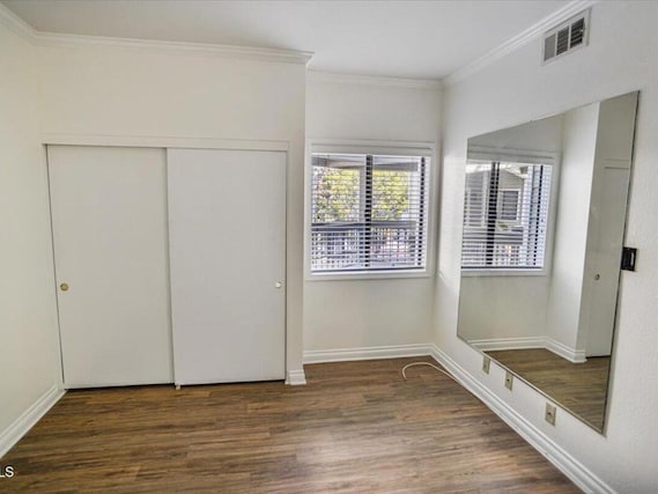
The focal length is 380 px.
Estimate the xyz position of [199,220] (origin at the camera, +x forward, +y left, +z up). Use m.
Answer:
(2.95, 1.00, 0.21)

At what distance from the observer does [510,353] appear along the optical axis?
2.66 m

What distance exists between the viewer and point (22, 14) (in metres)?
2.36

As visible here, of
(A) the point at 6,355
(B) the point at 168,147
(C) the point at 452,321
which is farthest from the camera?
(C) the point at 452,321

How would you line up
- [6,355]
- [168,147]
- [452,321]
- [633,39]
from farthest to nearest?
1. [452,321]
2. [168,147]
3. [6,355]
4. [633,39]

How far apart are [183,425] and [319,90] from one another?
9.32 ft

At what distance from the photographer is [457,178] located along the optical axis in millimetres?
3357

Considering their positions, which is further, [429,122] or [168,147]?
[429,122]

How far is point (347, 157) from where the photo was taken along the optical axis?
348 cm

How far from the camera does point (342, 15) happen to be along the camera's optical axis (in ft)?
7.55

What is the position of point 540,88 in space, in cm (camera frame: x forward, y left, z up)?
(238, -134, 100)

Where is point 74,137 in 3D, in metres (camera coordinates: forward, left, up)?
(2.74, 1.82, 0.79)

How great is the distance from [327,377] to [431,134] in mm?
2432

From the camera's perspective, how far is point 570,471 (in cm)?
211

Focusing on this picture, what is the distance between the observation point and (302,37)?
2.61 metres

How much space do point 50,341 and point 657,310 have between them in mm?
3742

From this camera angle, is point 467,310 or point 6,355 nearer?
point 6,355

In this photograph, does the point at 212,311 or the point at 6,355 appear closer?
the point at 6,355

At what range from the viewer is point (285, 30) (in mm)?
2515

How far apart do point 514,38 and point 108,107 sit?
2874mm

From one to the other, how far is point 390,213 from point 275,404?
6.36 ft

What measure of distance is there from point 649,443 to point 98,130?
12.2 feet

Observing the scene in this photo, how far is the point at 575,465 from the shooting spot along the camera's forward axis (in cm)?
209
